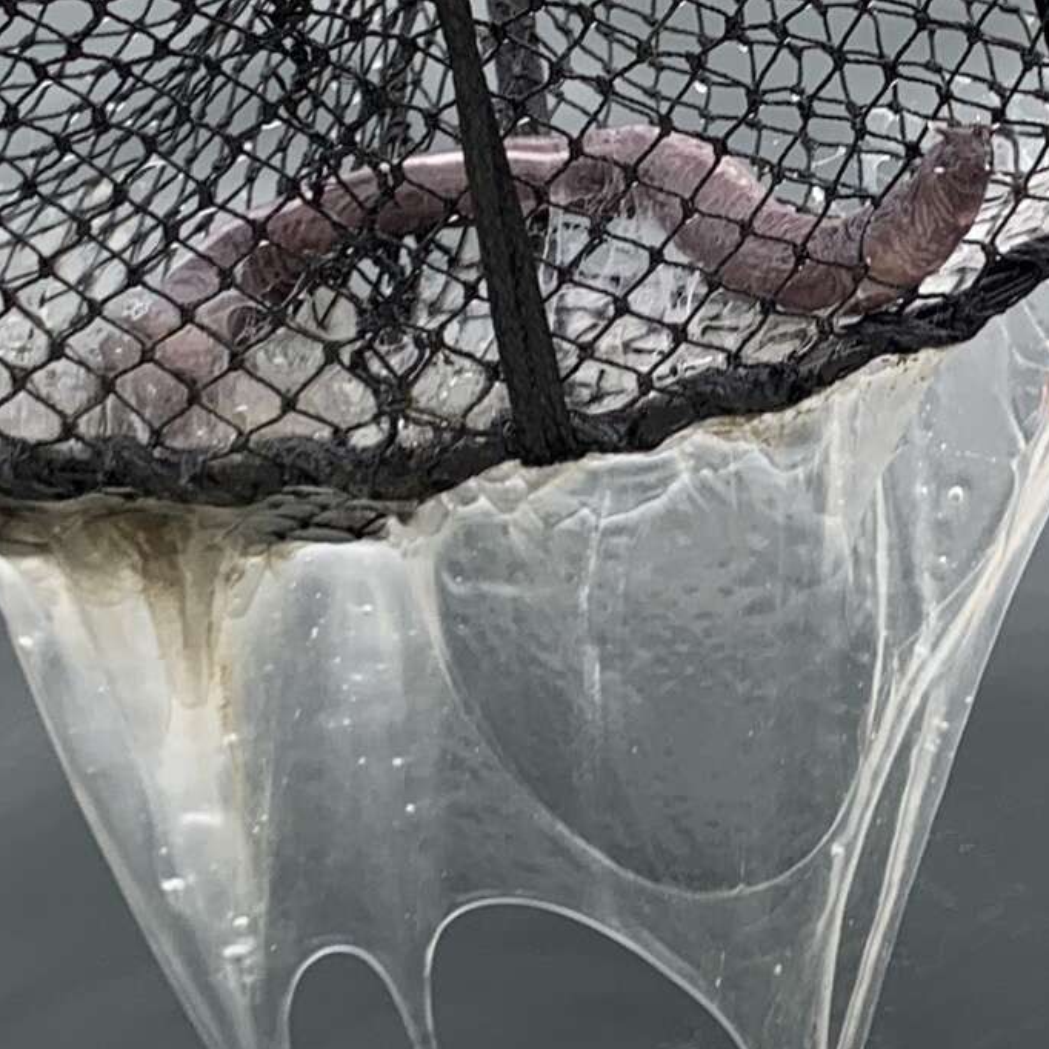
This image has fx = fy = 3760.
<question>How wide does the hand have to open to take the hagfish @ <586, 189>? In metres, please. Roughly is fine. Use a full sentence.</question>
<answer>The width across the hagfish @ <586, 189> works out to 0.03 m.</answer>
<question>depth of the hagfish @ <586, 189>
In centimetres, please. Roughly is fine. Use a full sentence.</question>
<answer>The estimated depth of the hagfish @ <586, 189> from the camera is 138 cm.</answer>
